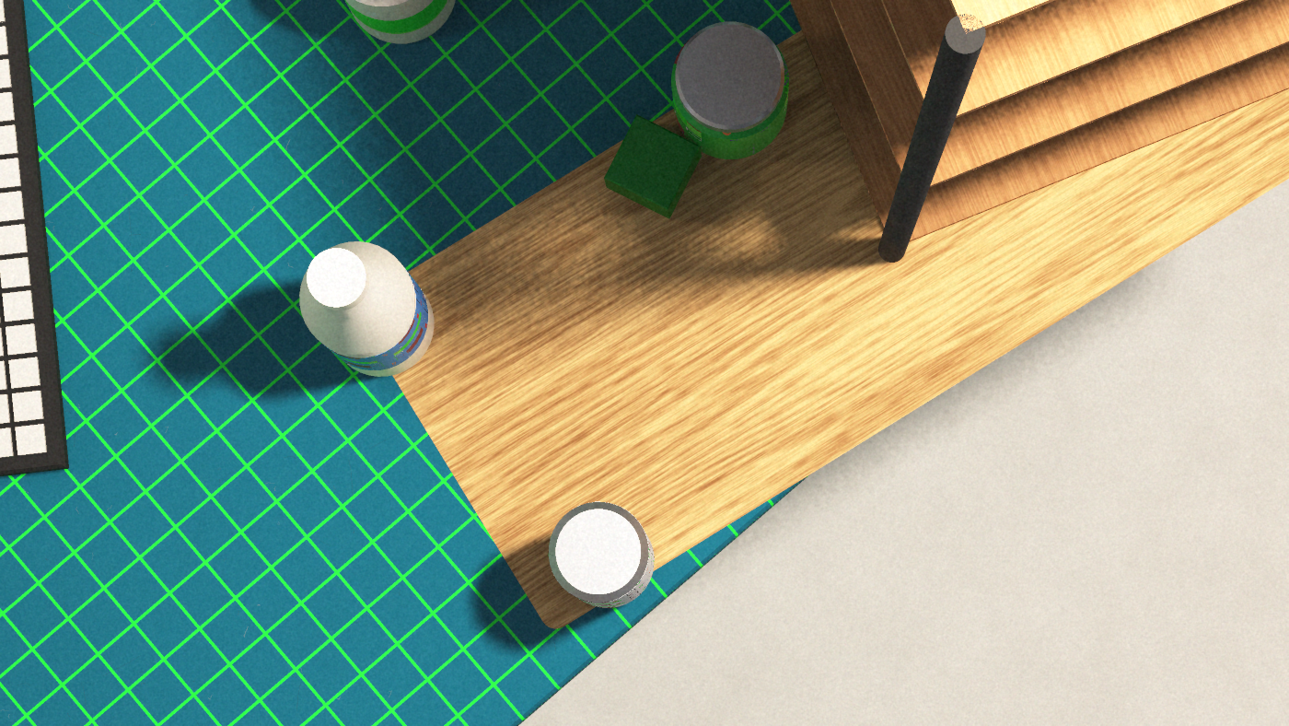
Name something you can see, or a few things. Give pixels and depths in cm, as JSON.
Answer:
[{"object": "cube", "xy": [653, 167], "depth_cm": 202.2}, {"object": "bottle", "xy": [366, 309], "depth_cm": 187.3}]

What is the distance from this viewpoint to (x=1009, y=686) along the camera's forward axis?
2.960 metres

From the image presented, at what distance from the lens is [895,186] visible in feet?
6.731

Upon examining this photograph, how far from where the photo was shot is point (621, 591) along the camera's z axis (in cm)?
190.9

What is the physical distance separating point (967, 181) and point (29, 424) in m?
0.547

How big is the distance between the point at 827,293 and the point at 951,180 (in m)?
0.095

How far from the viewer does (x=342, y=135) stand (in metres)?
2.070

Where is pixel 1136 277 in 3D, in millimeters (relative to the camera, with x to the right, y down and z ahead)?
(405, -70, 2987)

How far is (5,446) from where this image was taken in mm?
2041

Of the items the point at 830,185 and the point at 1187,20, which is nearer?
the point at 1187,20

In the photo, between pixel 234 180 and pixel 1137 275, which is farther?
pixel 1137 275

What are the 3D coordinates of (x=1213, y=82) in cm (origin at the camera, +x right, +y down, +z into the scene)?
(32.2, -15.9, 205.2)

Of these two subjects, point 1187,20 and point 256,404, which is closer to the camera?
point 1187,20

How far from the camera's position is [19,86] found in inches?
81.22

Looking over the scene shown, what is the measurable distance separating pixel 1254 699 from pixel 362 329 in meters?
1.274

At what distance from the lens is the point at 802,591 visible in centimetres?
297.1

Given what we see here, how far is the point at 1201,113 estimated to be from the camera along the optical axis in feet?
6.729

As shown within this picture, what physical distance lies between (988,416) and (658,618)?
31.7cm
